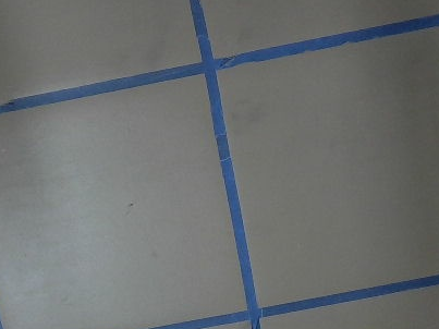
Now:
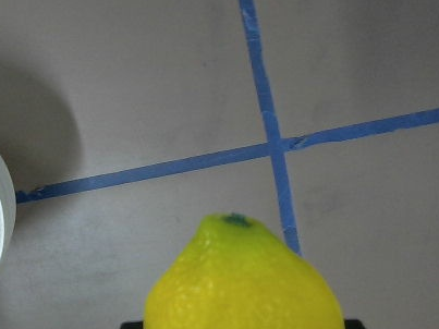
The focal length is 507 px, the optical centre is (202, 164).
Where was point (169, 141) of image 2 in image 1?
[121, 60]
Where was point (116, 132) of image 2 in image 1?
[77, 52]
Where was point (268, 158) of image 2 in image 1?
[203, 75]
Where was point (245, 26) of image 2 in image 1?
out of view
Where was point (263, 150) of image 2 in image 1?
[198, 69]
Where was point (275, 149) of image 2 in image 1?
[208, 68]
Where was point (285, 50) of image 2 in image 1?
out of view
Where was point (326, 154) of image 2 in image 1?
[250, 72]
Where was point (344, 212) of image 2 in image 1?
[266, 122]
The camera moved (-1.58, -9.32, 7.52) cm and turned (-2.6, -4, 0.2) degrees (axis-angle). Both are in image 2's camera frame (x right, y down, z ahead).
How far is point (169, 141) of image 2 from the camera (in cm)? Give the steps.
Same point in image 1: (121, 60)
Lens distortion: small
Without the rotation = (121, 60) rotated by (2.6, 4, -0.2) degrees = (156, 37)
Parallax in y = 37 - 141 = -104 px
Pixels from centre = 37 - 164 = -127 px
Depth = (focal length * move down - pixels from centre * move ahead) / parallax = (507 * (-9.32) - (-127) * 7.52) / (-104) = (-4725.24 - (-955.04)) / (-104) = -3770.2 / (-104) = 36.3 cm
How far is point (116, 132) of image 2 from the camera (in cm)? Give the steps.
Same point in image 1: (77, 52)
Lens distortion: small
Without the rotation = (77, 52) rotated by (2.6, 4, -0.2) degrees = (112, 30)
Parallax in y = 30 - 132 = -102 px
Pixels from centre = 30 - 164 = -134 px
Depth = (focal length * move down - pixels from centre * move ahead) / parallax = (507 * (-9.32) - (-134) * 7.52) / (-102) = (-4725.24 - (-1007.68)) / (-102) = -3717.56 / (-102) = 36.4 cm
